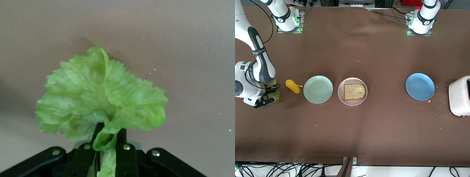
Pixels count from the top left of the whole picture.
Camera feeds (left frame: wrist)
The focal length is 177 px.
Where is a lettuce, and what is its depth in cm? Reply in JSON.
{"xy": [100, 99], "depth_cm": 14.1}
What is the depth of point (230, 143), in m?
0.17
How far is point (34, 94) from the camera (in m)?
0.16
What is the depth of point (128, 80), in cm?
13.8
